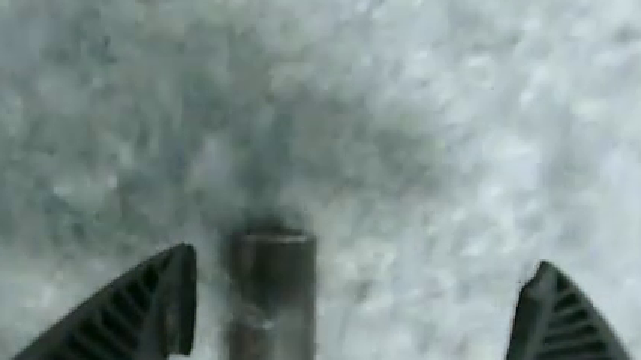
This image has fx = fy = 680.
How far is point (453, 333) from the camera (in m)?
0.14
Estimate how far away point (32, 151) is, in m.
0.14
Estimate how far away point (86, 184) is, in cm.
14.3
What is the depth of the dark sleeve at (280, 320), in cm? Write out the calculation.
Real span ≈ 1.7 cm
Endpoints: (231, 320), (315, 321)
Span in pixels = √((315 - 231)² + (321 - 320)²) = 84 px
Distance = focal length × real span / span in pixels = 680 × 1.7 / 84 = 13.8 cm
